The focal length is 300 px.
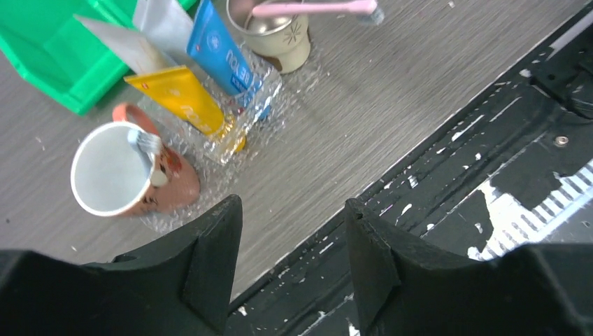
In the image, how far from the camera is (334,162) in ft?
1.072

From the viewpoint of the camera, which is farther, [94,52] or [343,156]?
[94,52]

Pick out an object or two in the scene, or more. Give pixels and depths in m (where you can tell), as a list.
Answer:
- tray [281,75]
- mug [112,171]: 0.285 m
- metal cup [269,31]
- pink toothbrush [315,8]
- grey toothbrush [143,143]: 0.251 m
- yellow-orange toothpaste [185,98]: 0.227 m

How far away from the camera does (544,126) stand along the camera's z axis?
0.962 feet

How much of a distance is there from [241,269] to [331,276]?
0.095 metres

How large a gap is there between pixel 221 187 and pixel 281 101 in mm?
121

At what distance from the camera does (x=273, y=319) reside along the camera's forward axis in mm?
303

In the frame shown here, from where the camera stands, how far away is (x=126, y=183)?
0.996ft

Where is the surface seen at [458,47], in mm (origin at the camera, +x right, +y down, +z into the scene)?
(178, -134, 329)

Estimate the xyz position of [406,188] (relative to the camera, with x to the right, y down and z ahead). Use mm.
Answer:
(112, 19, 306)

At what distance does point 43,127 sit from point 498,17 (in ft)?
1.915

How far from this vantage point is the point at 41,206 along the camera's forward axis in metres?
0.382

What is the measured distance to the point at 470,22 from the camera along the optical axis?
13.07 inches

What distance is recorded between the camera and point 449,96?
0.319 m

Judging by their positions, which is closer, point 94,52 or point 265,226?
point 265,226

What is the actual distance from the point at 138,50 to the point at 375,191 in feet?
0.796

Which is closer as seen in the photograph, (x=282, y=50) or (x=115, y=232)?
(x=282, y=50)

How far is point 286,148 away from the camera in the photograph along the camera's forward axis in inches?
13.38
